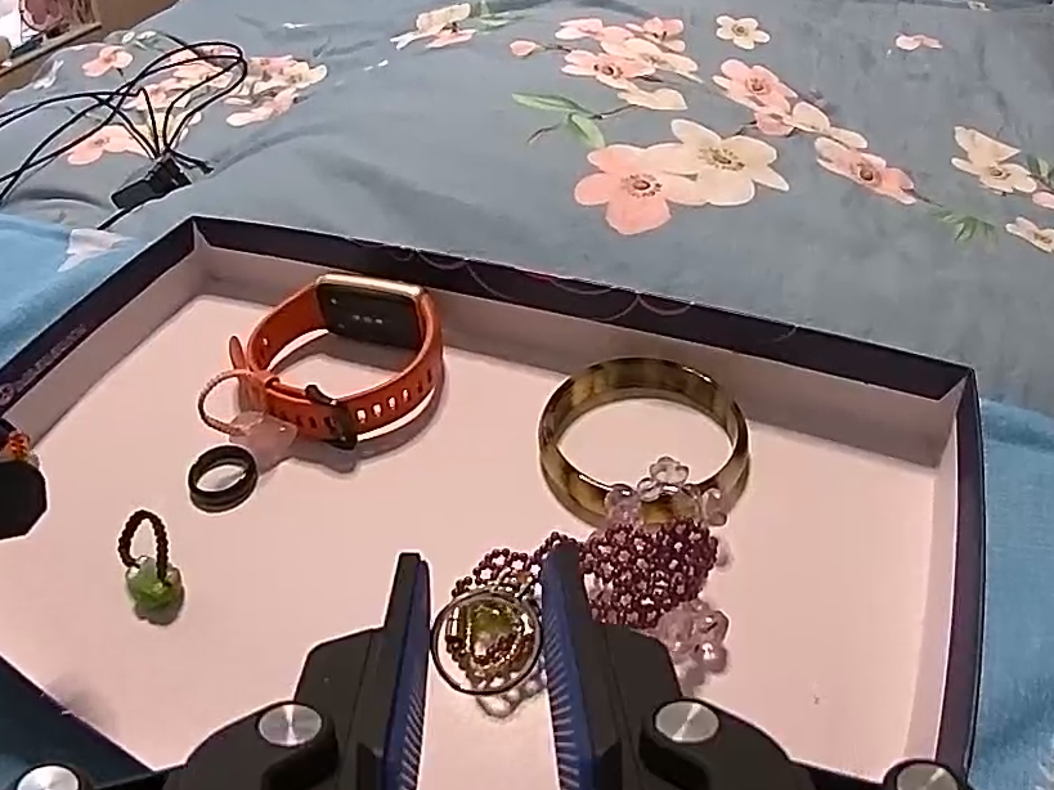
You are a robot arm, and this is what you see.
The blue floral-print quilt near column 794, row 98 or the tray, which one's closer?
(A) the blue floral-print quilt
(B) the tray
(B)
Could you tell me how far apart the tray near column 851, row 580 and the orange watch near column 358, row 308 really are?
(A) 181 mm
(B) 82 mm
(A)
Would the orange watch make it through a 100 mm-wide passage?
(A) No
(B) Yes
(B)
